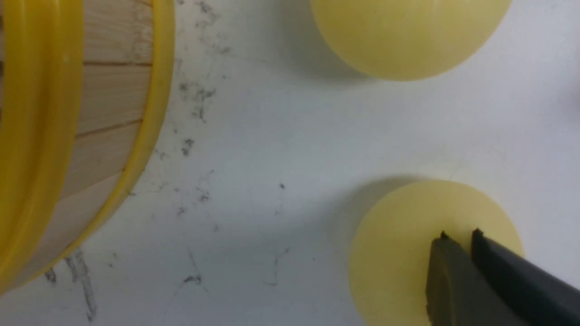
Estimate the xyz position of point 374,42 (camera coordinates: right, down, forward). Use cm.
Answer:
(1.9, -3.2, 10.2)

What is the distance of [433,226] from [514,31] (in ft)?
0.21

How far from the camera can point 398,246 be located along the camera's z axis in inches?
4.70

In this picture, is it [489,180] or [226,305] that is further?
[226,305]

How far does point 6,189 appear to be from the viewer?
0.282ft

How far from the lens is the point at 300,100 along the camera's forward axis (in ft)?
0.46

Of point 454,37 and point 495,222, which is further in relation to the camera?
point 495,222

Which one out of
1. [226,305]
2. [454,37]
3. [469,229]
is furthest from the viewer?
[226,305]

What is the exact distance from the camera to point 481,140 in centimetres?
13.5

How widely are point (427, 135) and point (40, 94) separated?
0.11 m

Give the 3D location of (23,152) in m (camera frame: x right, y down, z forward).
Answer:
(-0.056, -0.004, 0.085)

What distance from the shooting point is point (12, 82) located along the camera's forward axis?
0.08m

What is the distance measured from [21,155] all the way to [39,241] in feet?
0.08

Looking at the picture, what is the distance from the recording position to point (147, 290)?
0.536 ft

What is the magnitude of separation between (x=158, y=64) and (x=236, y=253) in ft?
0.24

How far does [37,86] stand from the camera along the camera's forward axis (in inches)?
3.22

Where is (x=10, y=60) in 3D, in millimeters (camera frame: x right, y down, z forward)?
(-55, -21, 78)

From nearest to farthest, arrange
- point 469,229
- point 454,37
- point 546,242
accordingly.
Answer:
point 454,37 < point 469,229 < point 546,242

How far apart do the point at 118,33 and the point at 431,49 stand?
0.08 meters

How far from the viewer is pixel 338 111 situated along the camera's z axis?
0.14 m

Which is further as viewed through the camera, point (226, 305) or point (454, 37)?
point (226, 305)

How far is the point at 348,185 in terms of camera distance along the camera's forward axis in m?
0.14

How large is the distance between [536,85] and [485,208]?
1.69 inches
